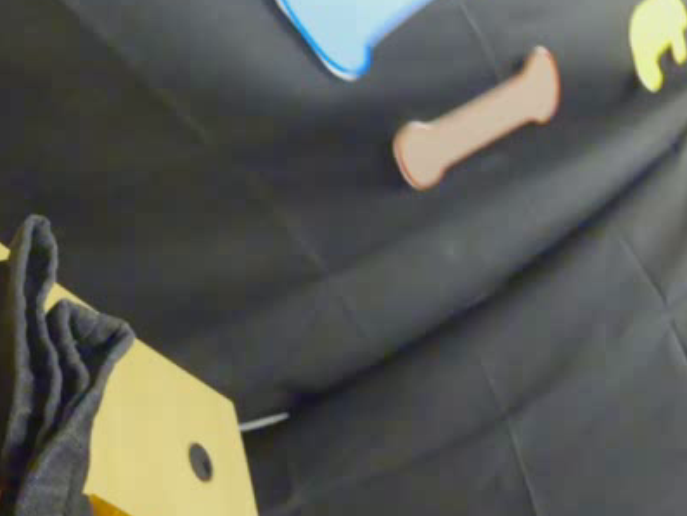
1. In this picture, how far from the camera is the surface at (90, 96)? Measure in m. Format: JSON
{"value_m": 0.521}
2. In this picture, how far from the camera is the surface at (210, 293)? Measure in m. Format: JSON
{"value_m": 0.816}
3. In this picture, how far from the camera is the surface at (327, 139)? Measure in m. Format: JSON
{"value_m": 0.717}
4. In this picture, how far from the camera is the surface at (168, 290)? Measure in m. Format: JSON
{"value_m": 0.772}
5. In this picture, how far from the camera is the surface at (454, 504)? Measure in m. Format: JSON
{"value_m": 1.008}
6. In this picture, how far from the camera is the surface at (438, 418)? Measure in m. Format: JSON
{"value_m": 1.098}
